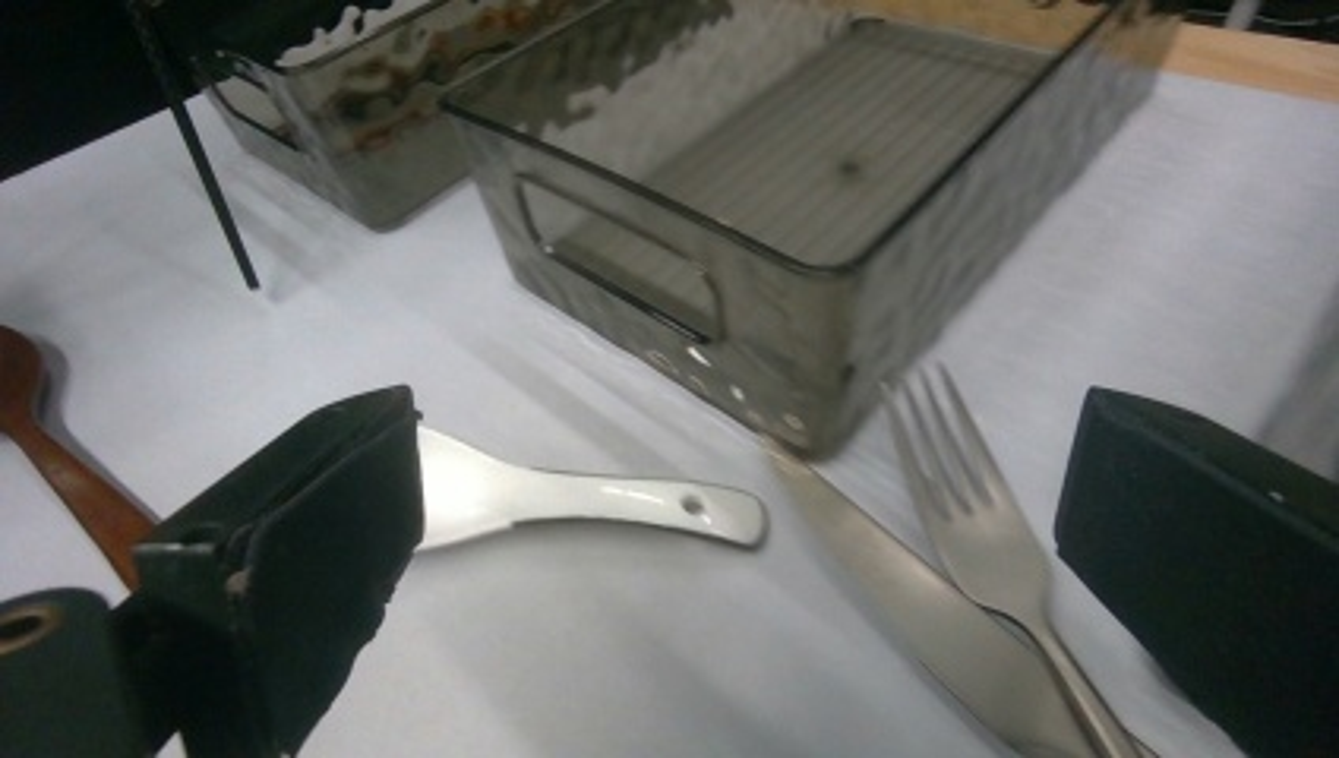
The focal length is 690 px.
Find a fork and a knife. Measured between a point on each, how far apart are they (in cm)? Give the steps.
Fork: at (983, 538), depth ≈ 17.4 cm
Knife: at (974, 655), depth ≈ 15.9 cm
Difference across the image ≈ 2.5 cm
Depth difference = 17.4 - 15.9 = 1.5 cm
Distance = √(difference across the image² + depth difference²) = √(2.5² + 1.5²) = 2.9 cm
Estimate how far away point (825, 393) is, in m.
0.176
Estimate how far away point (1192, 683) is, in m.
0.071
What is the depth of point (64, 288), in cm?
31.0
